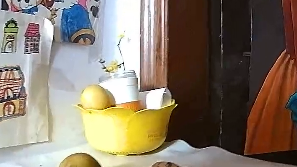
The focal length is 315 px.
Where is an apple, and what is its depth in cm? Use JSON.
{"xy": [96, 97], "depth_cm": 57.1}
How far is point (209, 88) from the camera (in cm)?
90.2
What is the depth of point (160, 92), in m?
0.66
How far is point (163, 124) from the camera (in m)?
0.63
